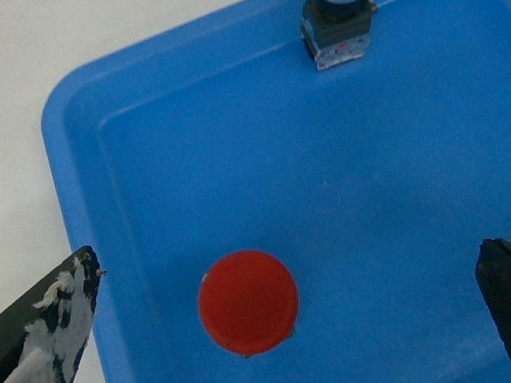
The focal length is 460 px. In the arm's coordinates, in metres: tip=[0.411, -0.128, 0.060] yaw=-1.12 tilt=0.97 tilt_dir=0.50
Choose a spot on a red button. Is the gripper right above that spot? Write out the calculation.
Red button: pixel (248, 302)
Spot straight below the gripper: (297, 305)
Offset right in the picture: about -0.018 m
Offset up in the picture: about 0.002 m
Picture right, in the arm's axes = (cos(yaw), sin(yaw)) = (cos(-1.12), sin(-1.12)) = (0.436, -0.900)
Picture up, in the arm's axes = (-sin(yaw), cos(yaw)) = (0.900, 0.436)
Move = offset right * picture right + offset up * picture up = -0.018 * (0.436, -0.900) + 0.002 * (0.900, 0.436) = (-0.006, 0.017) m
Goal = tip + move = (0.411, -0.128) + (-0.006, 0.017) = (0.405, -0.111) m
Distance to move = sqrt((-0.006)^2 + 0.017^2) = 0.018 m
Lined up (within 0.02 m)? 0.018 < 0.02, so yes
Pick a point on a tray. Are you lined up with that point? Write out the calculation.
Tray: pixel (81, 145)
Spot straight below the gripper: (297, 305)
Offset right in the picture: about -0.119 m
Offset up in the picture: about 0.100 m
Picture right, in the arm's axes = (cos(yaw), sin(yaw)) = (cos(-1.12), sin(-1.12)) = (0.436, -0.900)
Picture up, in the arm's axes = (-sin(yaw), cos(yaw)) = (0.900, 0.436)
Move = offset right * picture right + offset up * picture up = -0.119 * (0.436, -0.900) + 0.100 * (0.900, 0.436) = (0.038, 0.151) m
Goal = tip + move = (0.411, -0.128) + (0.038, 0.151) = (0.449, 0.023) m
Distance to move = sqrt(0.038^2 + 0.151^2) = 0.156 m
Lined up (within 0.02 m)? 0.156 >= 0.02, so no
